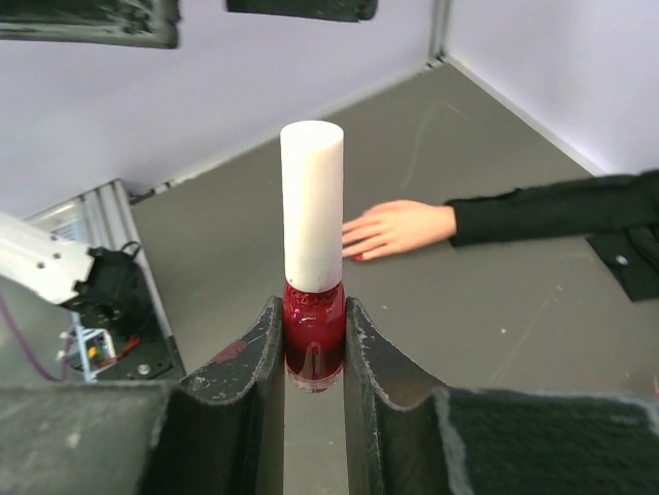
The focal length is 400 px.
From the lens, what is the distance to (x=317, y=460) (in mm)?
481

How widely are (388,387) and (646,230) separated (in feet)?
2.204

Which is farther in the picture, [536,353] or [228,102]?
[228,102]

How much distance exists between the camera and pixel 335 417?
19.89 inches

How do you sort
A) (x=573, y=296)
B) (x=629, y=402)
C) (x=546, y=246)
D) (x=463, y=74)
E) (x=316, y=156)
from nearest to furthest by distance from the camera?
(x=629, y=402) < (x=316, y=156) < (x=573, y=296) < (x=546, y=246) < (x=463, y=74)

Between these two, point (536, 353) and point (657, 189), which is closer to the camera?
point (536, 353)

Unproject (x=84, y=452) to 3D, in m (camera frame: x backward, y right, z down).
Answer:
(-0.033, -0.020, 0.017)

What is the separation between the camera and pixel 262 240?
0.659 m

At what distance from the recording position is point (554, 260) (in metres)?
0.586

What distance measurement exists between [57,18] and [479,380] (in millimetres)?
534

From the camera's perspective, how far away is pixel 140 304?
1.891ft

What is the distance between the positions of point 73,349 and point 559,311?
27.35 inches

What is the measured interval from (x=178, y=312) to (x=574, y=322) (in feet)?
1.834

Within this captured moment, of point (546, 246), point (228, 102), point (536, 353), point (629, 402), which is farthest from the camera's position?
point (228, 102)

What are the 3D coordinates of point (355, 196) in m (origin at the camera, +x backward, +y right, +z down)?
(-0.688, 0.045, -0.092)

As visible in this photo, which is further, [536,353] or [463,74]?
[463,74]

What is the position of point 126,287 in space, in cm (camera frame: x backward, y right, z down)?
(-50.7, -25.7, 4.6)

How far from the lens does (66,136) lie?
66.5cm

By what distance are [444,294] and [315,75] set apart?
516 mm

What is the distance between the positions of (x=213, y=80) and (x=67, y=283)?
1.454 ft

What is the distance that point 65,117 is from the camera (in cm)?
64.4

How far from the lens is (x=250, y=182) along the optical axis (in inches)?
28.79

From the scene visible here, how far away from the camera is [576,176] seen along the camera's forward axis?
2.170ft
